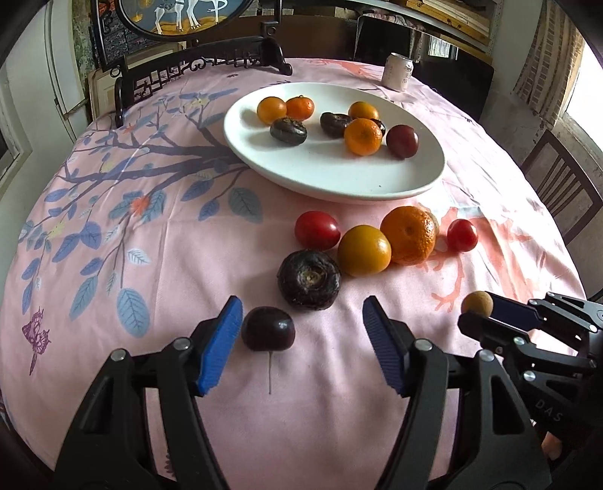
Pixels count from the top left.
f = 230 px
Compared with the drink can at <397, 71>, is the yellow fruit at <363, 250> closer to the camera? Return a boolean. True
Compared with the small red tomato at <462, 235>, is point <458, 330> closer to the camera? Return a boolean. True
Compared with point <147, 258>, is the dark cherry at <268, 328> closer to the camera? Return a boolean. True
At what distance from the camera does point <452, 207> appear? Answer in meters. Depth: 0.214 meters.
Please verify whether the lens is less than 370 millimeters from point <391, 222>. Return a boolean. True
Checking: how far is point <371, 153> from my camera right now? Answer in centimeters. It's roughly 22.7 centimeters from the lens.
